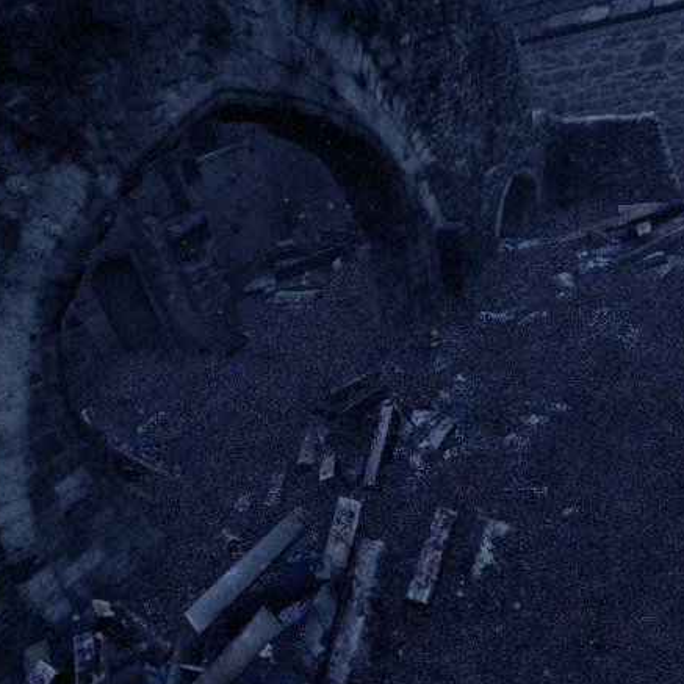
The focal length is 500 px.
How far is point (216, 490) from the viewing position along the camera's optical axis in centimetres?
509

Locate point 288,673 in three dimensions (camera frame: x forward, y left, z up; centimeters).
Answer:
(311, 36, -224)

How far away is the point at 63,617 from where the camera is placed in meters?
3.84

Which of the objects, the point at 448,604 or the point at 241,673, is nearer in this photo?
the point at 241,673

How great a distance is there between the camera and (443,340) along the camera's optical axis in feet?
23.8

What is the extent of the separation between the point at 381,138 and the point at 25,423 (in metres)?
4.58

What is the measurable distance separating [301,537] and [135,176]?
3243 millimetres

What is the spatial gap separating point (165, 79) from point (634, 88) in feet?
33.0

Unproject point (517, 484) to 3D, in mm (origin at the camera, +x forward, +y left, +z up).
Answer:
(4520, -1567, -1307)

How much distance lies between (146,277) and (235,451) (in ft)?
12.9

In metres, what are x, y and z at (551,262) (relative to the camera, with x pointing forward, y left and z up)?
(8.38, -3.27, 1.19)

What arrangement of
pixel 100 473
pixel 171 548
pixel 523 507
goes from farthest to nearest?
pixel 171 548 > pixel 523 507 > pixel 100 473

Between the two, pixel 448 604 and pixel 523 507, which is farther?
pixel 523 507

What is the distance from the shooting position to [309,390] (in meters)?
6.68

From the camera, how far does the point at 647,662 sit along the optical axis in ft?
9.76

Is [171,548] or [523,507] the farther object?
[171,548]

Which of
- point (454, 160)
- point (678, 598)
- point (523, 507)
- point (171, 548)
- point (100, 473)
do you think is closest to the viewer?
point (678, 598)

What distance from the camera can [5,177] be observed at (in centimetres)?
313

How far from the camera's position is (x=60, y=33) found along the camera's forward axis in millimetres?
3253

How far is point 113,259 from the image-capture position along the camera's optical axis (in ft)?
26.3

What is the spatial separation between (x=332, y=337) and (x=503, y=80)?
13.9 feet

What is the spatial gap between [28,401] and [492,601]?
368 centimetres

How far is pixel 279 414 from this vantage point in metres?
5.90
